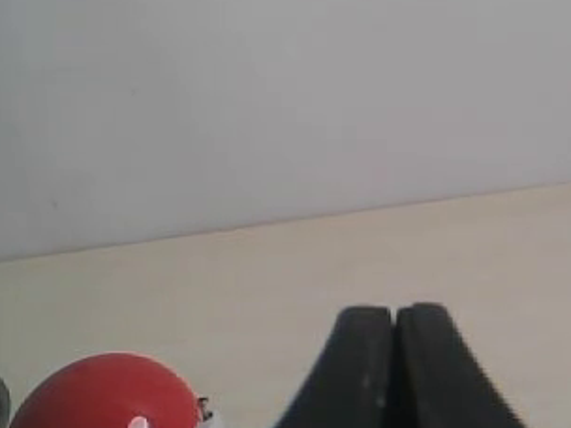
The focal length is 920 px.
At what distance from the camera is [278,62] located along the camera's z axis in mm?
661

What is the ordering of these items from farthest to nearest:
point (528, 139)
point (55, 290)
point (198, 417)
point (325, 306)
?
1. point (55, 290)
2. point (528, 139)
3. point (325, 306)
4. point (198, 417)

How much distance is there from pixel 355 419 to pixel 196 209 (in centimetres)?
65.0

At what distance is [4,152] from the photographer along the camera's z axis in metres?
0.738

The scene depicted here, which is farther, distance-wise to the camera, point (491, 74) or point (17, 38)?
point (17, 38)

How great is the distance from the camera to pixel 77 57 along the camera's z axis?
68.7 cm

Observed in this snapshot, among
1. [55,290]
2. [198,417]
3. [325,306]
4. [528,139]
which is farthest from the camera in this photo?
[55,290]

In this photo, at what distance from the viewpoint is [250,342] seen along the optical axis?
578mm

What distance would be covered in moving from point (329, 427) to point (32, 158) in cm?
68.0

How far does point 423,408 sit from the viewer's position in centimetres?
9.2

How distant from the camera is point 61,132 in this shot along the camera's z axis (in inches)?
28.38

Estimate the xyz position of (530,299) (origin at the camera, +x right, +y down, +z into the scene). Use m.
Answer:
(0.145, 0.051, 0.544)

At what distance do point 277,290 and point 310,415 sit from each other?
537 mm

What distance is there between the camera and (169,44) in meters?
0.669

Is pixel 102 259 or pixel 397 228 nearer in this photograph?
pixel 397 228

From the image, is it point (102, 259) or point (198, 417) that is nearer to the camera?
point (198, 417)

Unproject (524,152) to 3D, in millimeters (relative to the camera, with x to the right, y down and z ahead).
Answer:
(175, -44, 664)

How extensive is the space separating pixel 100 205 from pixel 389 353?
26.15 inches

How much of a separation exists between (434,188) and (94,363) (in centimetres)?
31.8

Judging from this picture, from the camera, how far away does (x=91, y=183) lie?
0.739 m

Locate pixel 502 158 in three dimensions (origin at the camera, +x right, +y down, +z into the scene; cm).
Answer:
(15.9, -4.0, 66.9)

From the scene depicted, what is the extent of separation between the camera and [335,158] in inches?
27.26

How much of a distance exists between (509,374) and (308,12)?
28.9 centimetres
